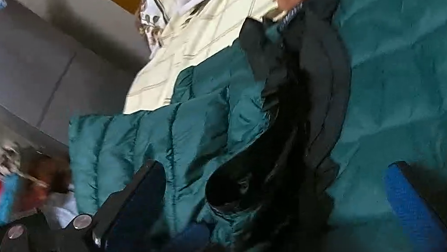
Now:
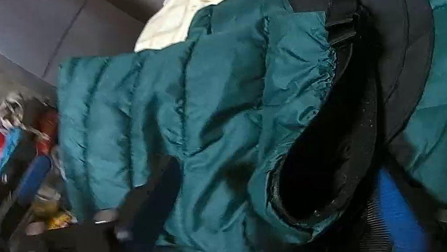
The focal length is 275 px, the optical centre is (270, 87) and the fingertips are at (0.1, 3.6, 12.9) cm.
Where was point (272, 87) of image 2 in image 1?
[232, 140]
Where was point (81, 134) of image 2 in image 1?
[93, 178]
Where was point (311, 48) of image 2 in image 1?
[253, 111]
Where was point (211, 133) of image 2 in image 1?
[193, 173]
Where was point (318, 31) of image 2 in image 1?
[258, 99]
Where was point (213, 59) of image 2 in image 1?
[191, 119]
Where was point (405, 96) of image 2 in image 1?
[328, 135]
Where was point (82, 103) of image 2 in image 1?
[91, 153]
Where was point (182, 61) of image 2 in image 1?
[169, 121]
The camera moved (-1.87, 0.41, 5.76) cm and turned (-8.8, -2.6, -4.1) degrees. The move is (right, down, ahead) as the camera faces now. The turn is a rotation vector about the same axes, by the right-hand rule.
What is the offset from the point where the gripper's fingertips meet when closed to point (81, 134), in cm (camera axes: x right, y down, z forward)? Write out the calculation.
Same point in image 1: (93, 178)
Lens distortion: too large to triangulate
Depth by eye ~ 17.2 cm
Right of the camera ~ -14.4 cm
Down from the camera ~ 3.6 cm
Offset = (right, down, depth) - fingertips = (-14.4, 3.6, 17.2) - (0.1, 3.6, 12.9) = (-14.5, 0.0, 4.3) cm
Between the fingers? no
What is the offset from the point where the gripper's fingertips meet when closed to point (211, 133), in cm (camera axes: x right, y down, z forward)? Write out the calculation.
Same point in image 1: (193, 173)
Lens distortion: too large to triangulate
Depth by eye ~ 13.9 cm
Right of the camera = (x - centre x) * depth / focal length = (211 - 270) * 13.9 / 275 = -3.0 cm
Down from the camera = (y - centre y) * depth / focal length = (133 - 87) * 13.9 / 275 = 2.3 cm
Offset = (right, down, depth) - fingertips = (-3.0, 2.3, 13.9) - (0.1, 3.6, 12.9) = (-3.1, -1.3, 1.0) cm
Between the fingers? maybe
